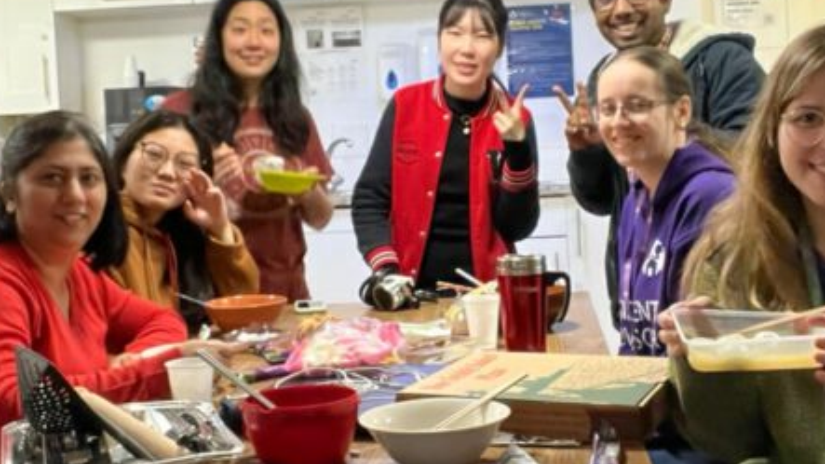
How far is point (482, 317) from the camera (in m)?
1.75
